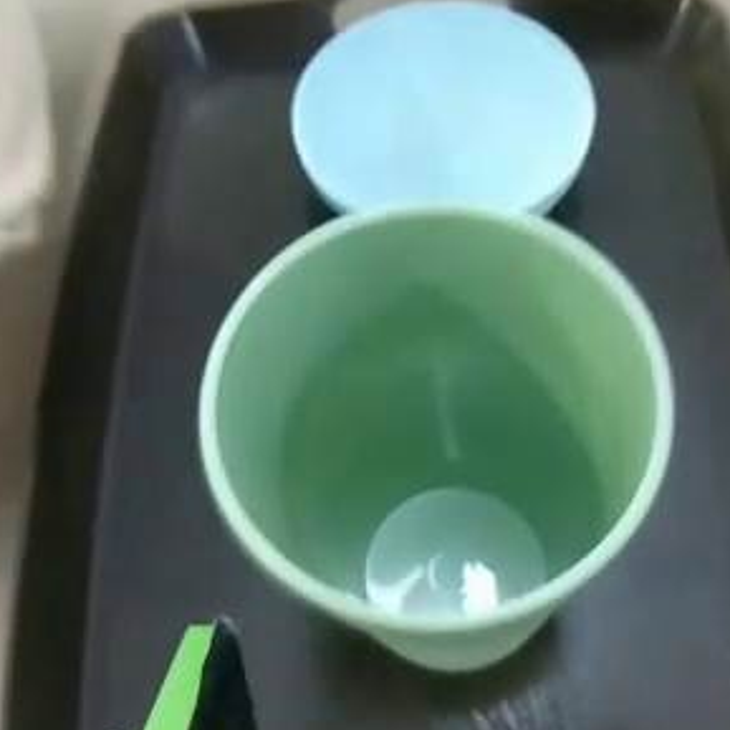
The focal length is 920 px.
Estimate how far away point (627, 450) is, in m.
0.189
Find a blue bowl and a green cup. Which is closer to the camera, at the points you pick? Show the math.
Blue bowl: at (443, 109), depth ≈ 34.1 cm
Green cup: at (433, 428), depth ≈ 27.4 cm
Depths: 27.4 < 34.1
Closer: green cup
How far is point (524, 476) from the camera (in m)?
0.285
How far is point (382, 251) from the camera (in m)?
0.195
